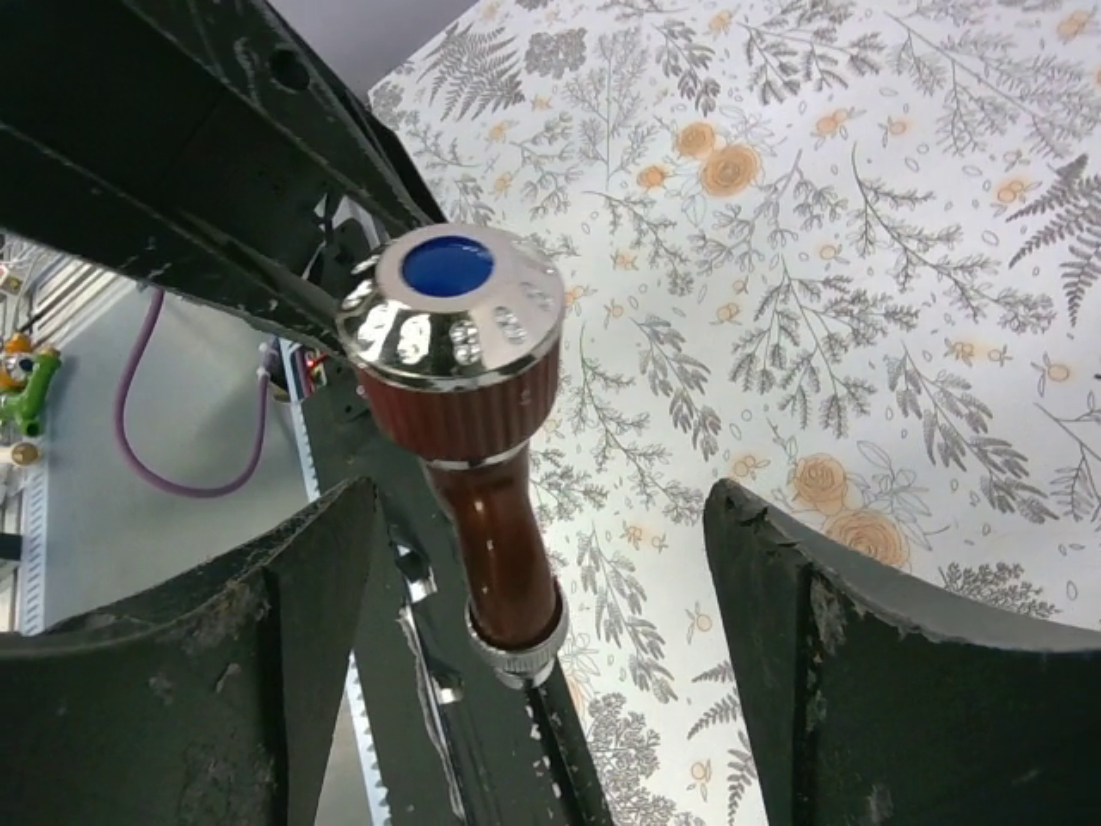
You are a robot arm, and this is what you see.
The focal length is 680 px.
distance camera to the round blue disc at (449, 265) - 0.11 metres
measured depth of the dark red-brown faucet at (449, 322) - 0.10 metres
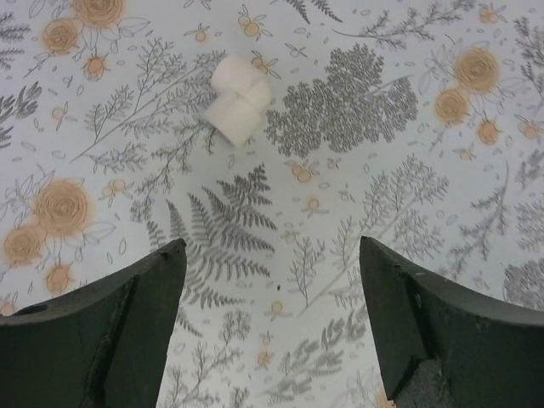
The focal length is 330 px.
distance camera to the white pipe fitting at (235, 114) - 0.24 metres
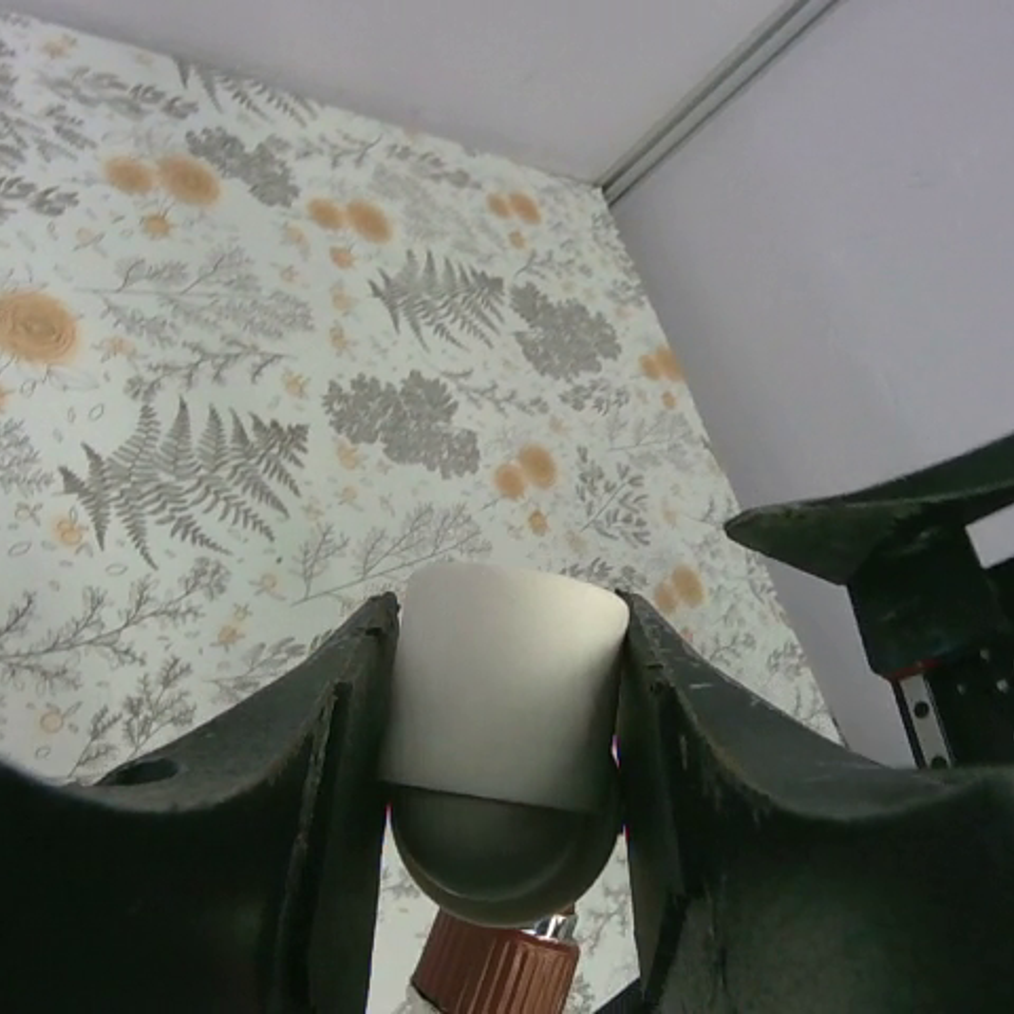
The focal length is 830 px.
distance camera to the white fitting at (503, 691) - 0.12 metres
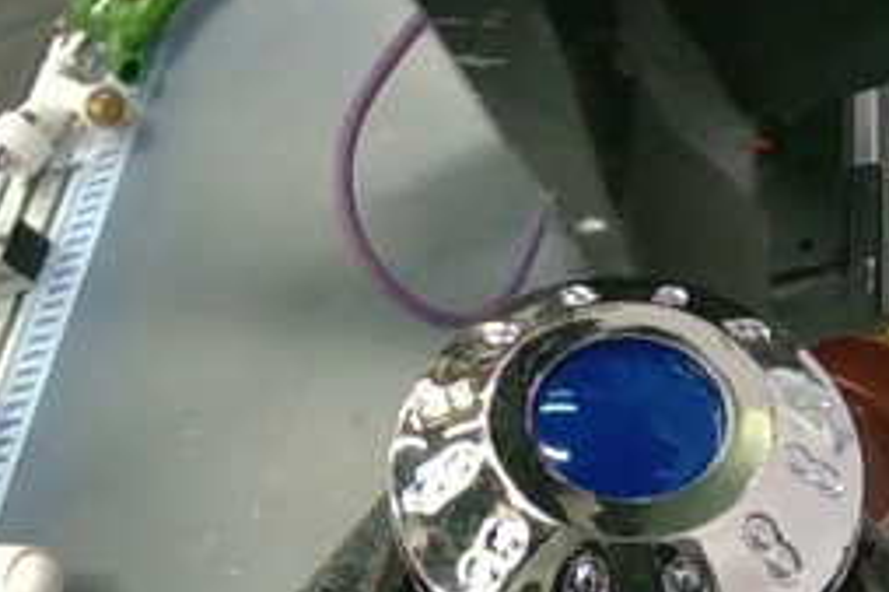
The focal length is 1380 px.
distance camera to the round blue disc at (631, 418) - 0.12 metres
